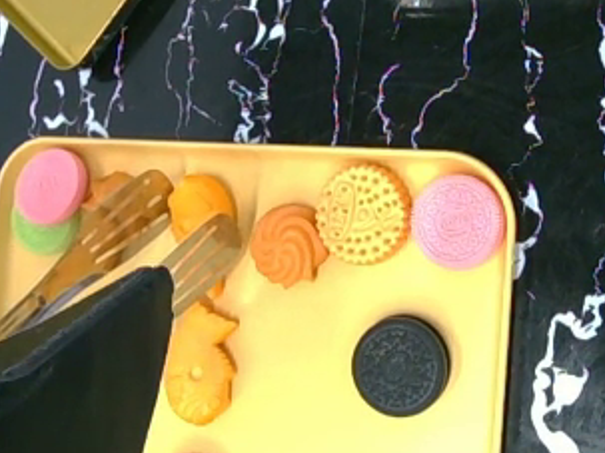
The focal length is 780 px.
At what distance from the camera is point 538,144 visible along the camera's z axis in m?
0.352

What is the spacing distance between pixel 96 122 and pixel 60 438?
1.250 feet

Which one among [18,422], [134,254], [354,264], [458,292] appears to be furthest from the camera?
[134,254]

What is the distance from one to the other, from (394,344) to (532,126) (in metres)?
0.120

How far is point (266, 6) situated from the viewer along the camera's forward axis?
42.0 cm

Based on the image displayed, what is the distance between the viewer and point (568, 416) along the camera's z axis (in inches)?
13.43

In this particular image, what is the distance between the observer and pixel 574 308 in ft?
1.121

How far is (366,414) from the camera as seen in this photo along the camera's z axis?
381mm

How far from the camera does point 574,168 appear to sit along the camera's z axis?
1.128ft

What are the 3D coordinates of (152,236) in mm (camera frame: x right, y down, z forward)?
(-77, 5, 421)

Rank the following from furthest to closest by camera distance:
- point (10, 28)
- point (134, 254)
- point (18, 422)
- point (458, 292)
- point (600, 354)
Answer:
point (10, 28) → point (134, 254) → point (458, 292) → point (600, 354) → point (18, 422)

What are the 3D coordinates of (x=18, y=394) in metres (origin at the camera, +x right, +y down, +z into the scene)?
(-0.033, 0.019, 0.097)

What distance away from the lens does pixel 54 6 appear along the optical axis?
0.482 meters

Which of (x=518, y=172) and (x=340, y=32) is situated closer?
(x=518, y=172)

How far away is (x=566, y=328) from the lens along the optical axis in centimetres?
34.3

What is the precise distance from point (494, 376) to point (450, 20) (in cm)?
17.1

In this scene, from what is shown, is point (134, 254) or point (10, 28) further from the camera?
point (10, 28)

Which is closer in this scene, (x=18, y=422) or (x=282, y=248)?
(x=18, y=422)

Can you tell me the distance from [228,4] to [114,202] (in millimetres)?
124

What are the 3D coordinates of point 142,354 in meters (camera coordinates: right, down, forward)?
(-0.027, 0.022, 0.138)

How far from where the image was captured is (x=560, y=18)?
0.349 meters

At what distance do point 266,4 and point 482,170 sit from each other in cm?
15.5

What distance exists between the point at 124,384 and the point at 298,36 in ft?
1.012
